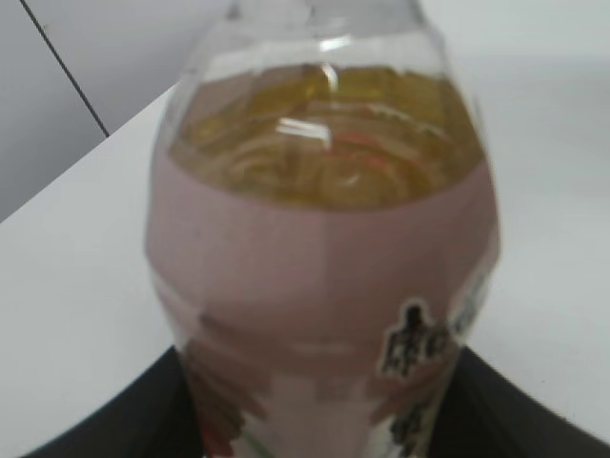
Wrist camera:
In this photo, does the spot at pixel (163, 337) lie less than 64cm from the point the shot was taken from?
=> Yes.
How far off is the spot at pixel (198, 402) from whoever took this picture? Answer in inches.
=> 4in.
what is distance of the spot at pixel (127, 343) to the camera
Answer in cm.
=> 28cm.
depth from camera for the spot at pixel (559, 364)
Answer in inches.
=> 9in.
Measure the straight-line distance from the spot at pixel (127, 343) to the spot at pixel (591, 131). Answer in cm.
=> 33cm.
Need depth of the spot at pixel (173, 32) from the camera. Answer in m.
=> 0.61m.
